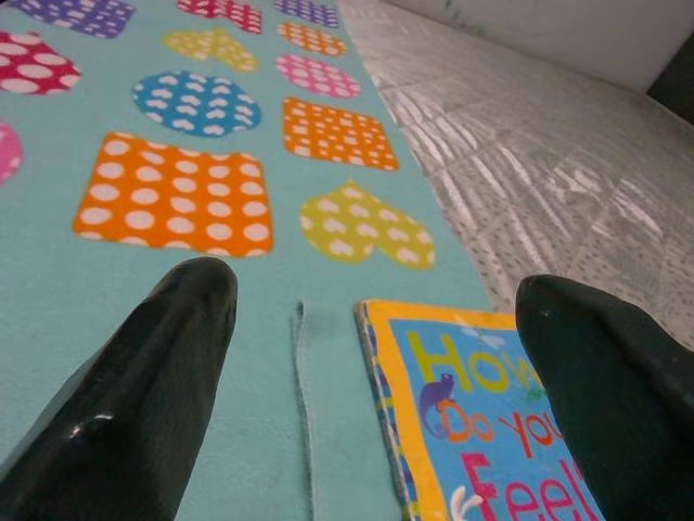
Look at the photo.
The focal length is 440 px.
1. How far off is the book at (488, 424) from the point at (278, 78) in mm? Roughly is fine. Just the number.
497
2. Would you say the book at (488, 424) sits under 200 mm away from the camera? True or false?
False.
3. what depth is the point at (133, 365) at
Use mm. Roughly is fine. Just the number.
61
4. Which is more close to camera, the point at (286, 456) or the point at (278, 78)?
point at (286, 456)
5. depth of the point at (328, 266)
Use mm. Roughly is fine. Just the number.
346
